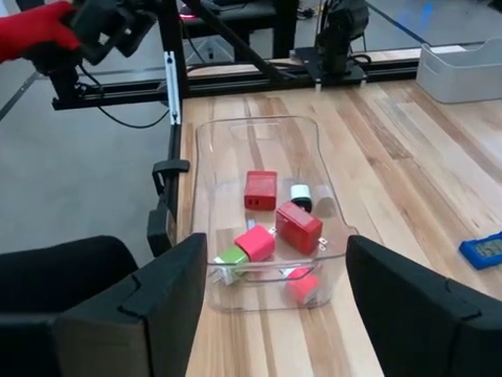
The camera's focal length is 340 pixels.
If we only count the gripper's forward direction, how far is the small red rectangular block at 256,242 from the fingertips? Answer: approximately 0.266m
Please say whether the blue clock lies to the right of the robot's hand. (Y/N) Answer: Y
Would moving the gripper 0.2m in its pointing direction leave it still before the blue clock? (Y/N) Answer: Y
